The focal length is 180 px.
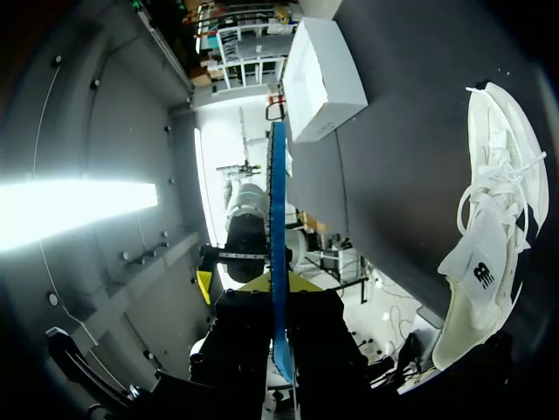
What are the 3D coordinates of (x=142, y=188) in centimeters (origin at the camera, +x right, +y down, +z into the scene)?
(-173.7, -22.6, 184.7)

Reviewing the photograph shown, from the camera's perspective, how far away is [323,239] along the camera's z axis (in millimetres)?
2395

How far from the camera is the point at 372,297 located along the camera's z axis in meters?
1.72

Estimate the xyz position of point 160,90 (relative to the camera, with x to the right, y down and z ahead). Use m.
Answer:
(-2.864, -2.747, 3.043)

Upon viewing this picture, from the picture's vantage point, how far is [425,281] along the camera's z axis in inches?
9.35

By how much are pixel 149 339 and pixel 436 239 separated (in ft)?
11.54

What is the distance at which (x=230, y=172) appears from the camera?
160.9cm

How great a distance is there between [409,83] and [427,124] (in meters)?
0.08

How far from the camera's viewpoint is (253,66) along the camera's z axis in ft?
12.11

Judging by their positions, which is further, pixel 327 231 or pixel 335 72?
pixel 327 231

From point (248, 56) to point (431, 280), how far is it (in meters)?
3.86

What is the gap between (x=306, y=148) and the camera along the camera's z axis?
0.88 m

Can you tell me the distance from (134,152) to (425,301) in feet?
12.97

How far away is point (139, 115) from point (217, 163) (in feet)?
7.86

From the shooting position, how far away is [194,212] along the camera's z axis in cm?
451.9

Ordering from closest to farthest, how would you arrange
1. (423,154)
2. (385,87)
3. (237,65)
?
(423,154)
(385,87)
(237,65)

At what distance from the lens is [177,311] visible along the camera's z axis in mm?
3046

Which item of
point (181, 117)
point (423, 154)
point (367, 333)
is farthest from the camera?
point (181, 117)

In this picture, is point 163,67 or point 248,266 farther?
point 163,67

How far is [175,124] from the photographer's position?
4.13 m

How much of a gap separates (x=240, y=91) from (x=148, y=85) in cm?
249.1

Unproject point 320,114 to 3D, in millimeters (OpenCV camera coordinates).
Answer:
(94, -217, 391)
